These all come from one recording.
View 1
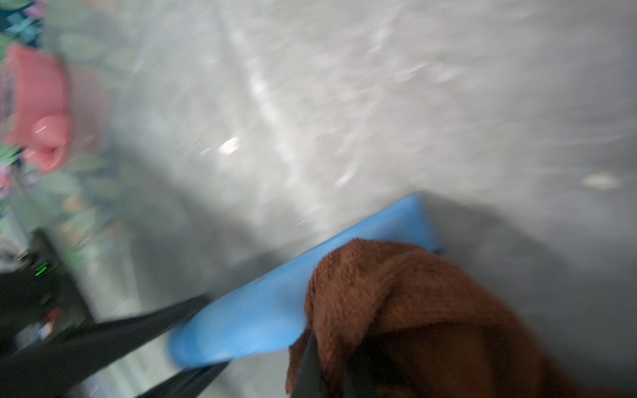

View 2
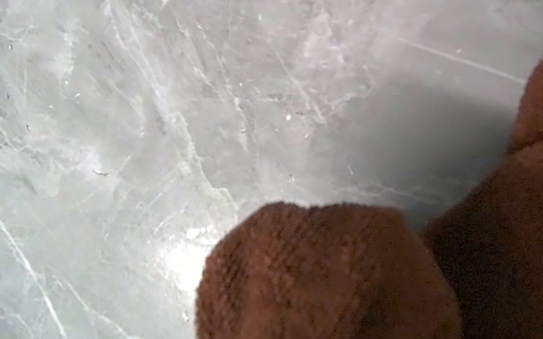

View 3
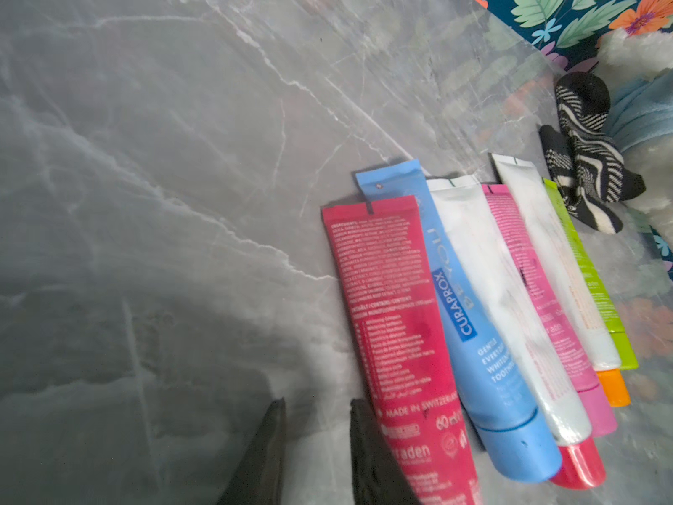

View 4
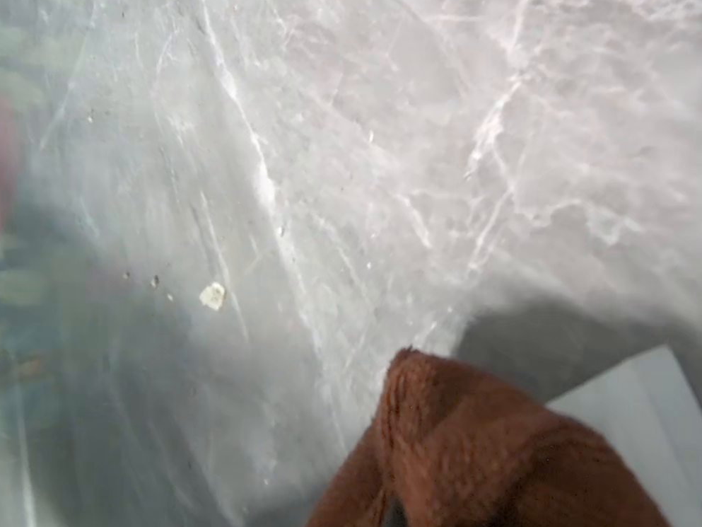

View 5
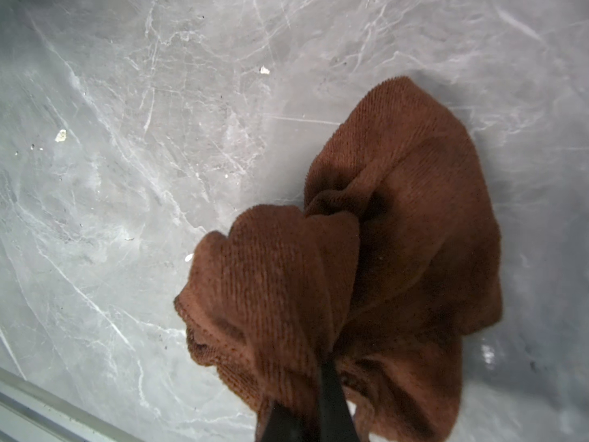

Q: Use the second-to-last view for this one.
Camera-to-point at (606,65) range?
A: 8.7 centimetres
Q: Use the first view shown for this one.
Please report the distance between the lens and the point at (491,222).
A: 9.1 centimetres
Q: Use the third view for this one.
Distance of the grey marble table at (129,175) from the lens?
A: 9.0 centimetres
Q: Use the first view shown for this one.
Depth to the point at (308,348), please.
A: 7.8 centimetres
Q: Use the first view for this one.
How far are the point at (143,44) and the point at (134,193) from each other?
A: 12.6 centimetres
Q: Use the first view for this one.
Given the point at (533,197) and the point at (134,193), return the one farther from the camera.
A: the point at (134,193)
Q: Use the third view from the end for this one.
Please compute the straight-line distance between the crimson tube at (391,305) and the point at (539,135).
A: 28.6 centimetres
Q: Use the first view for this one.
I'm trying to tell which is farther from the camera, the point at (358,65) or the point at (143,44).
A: the point at (143,44)
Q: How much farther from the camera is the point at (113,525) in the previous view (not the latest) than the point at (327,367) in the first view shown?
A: 13.5 centimetres
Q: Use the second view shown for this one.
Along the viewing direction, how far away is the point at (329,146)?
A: 15.4 centimetres
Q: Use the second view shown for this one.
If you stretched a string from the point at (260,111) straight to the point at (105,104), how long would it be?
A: 7.3 centimetres
